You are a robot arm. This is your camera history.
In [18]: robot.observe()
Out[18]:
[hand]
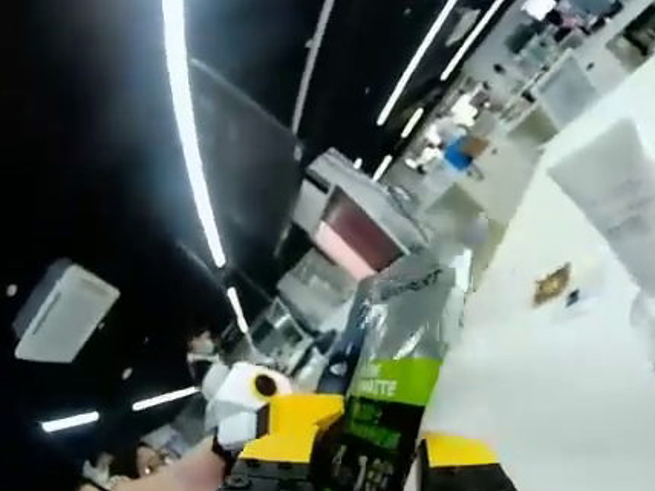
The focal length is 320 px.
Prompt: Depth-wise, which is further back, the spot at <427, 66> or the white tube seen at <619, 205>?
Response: The spot at <427, 66>.

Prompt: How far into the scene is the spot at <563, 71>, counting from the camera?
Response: 1.19 m.

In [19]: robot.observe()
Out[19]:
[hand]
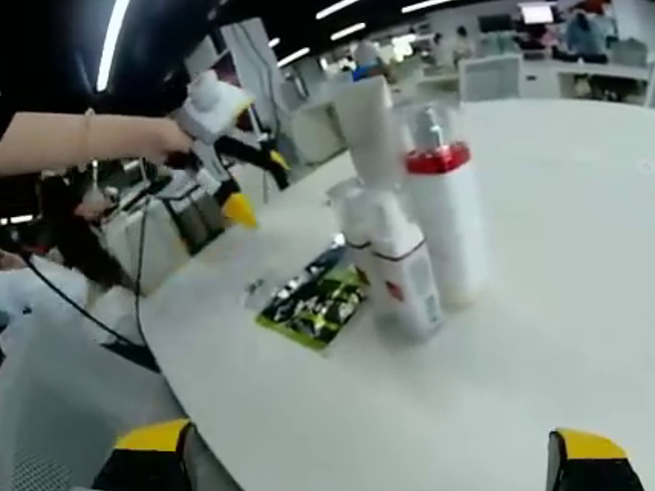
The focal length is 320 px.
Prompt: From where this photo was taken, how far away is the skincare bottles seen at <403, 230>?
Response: 0.19 m.

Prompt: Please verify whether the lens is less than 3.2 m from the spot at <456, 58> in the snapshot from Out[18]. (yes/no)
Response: No.

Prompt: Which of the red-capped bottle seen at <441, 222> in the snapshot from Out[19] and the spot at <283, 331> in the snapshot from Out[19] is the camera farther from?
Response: The spot at <283, 331> in the snapshot from Out[19].

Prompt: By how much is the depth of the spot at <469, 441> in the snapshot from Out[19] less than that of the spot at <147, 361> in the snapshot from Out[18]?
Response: 4.12 m.

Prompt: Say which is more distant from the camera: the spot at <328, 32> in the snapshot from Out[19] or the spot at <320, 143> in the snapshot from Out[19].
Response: The spot at <328, 32> in the snapshot from Out[19].

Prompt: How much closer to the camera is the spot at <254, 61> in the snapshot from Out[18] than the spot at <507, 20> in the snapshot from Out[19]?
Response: 0.70 m.

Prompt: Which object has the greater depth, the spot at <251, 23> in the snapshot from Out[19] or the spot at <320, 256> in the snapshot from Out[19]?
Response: The spot at <251, 23> in the snapshot from Out[19].

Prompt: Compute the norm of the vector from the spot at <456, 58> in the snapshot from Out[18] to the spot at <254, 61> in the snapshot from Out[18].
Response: 3.54 m.

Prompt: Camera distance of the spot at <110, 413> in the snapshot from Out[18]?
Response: 3.95 m.

